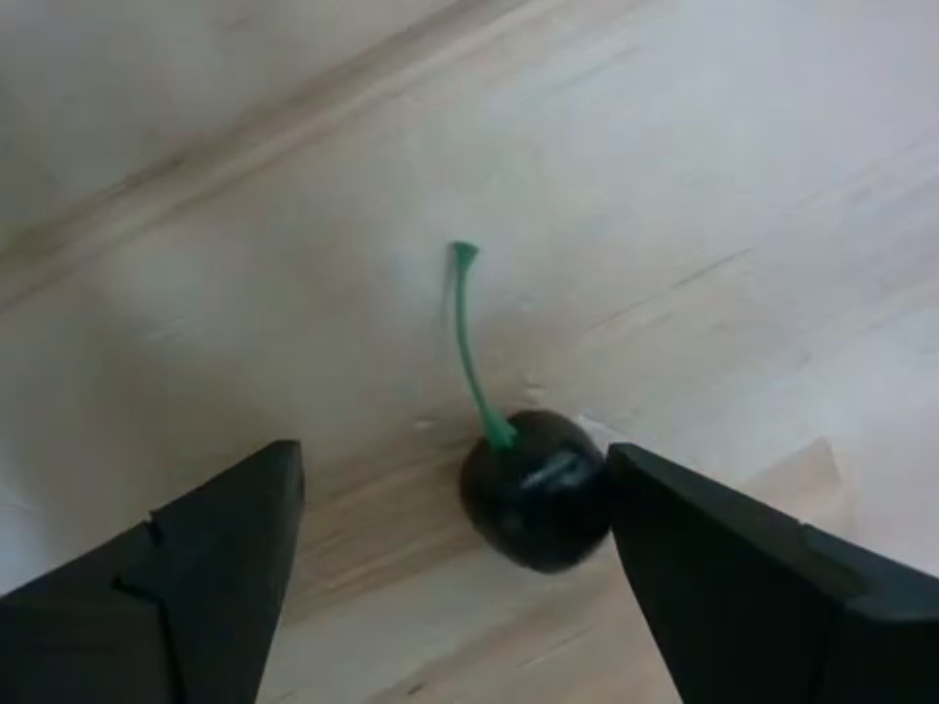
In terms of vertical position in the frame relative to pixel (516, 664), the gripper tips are further up.
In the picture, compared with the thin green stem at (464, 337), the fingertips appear lower.
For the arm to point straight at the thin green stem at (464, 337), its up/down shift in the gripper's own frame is 0.8 inches up.
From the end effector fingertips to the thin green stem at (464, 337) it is 1 inch.
